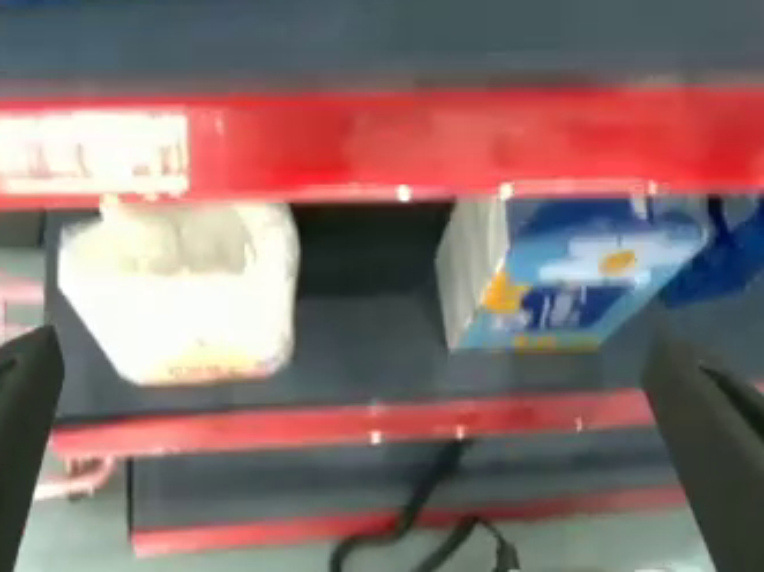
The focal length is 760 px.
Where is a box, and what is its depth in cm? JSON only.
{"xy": [550, 264], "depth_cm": 51.2}
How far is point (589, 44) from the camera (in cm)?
26.1
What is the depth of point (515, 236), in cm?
48.3
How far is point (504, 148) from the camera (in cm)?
27.2
